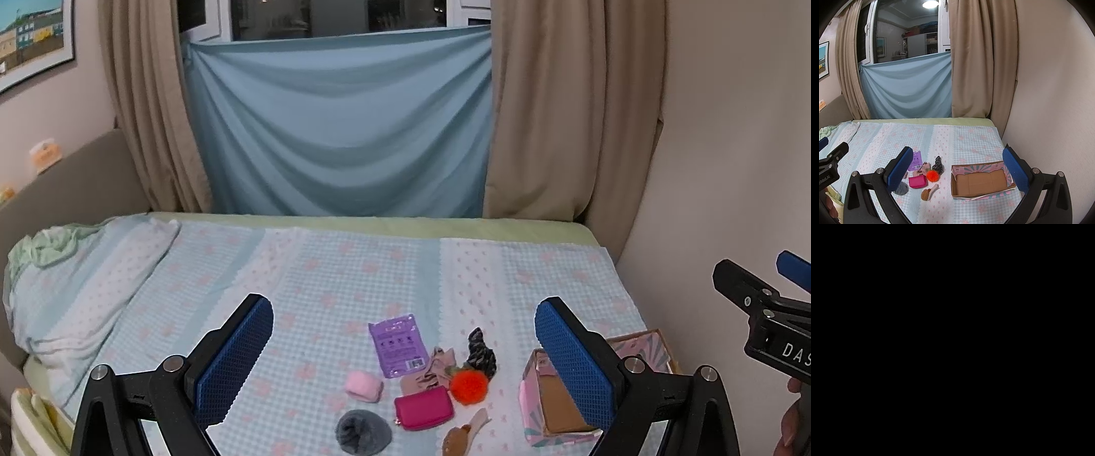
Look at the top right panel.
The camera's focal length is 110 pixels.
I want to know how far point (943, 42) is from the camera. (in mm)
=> 774 millimetres, roughly.
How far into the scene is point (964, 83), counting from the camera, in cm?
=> Roughly 80.9 centimetres.
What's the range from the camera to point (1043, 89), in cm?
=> Depth: 42.2 centimetres.
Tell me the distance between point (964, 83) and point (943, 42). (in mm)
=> Around 437 millimetres, point to point.
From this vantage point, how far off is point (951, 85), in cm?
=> I'd estimate 97.6 centimetres.
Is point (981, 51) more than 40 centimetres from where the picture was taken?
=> yes
